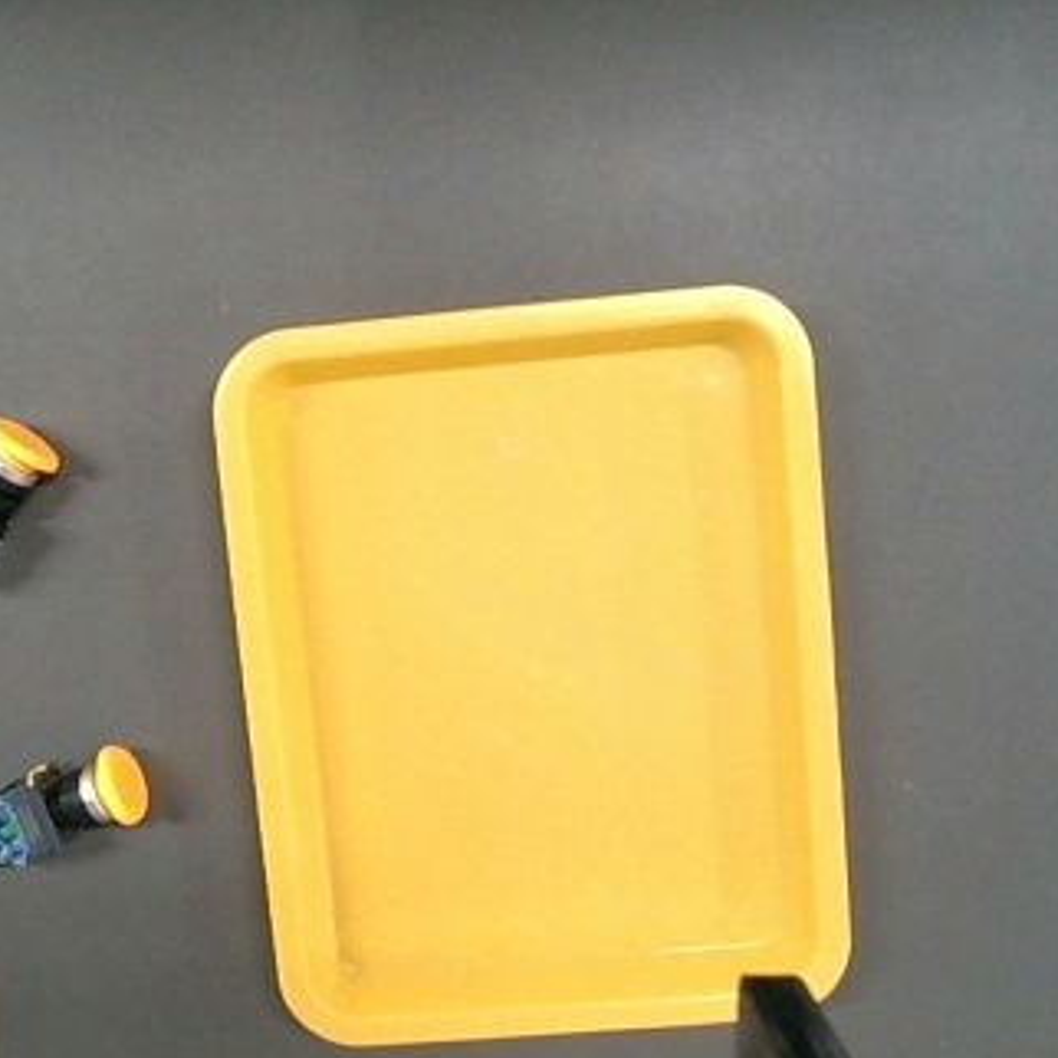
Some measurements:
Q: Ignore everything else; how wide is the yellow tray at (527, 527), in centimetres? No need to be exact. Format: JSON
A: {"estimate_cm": 26}
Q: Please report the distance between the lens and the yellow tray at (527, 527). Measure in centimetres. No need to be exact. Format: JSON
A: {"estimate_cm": 59}
